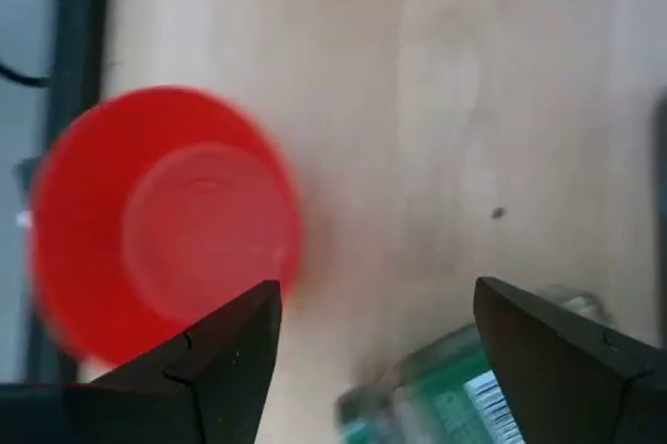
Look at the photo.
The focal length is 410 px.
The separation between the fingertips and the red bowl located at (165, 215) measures 14.1 cm.
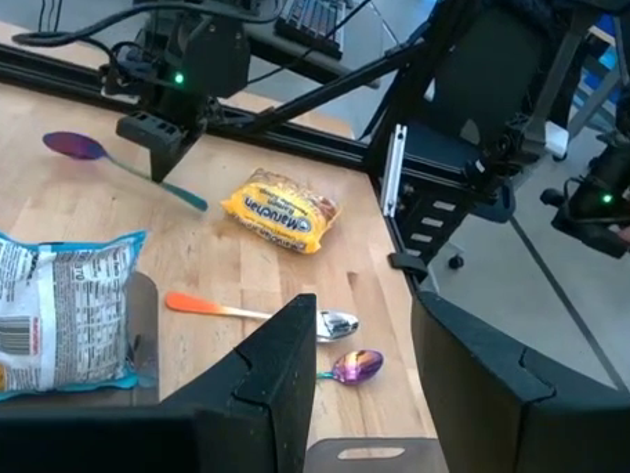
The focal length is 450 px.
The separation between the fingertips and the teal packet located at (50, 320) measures 27.8 cm.
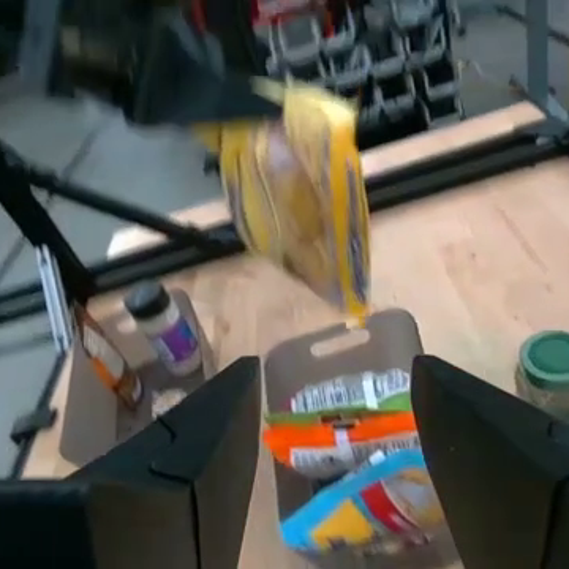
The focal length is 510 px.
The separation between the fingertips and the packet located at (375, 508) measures 23.6 cm.
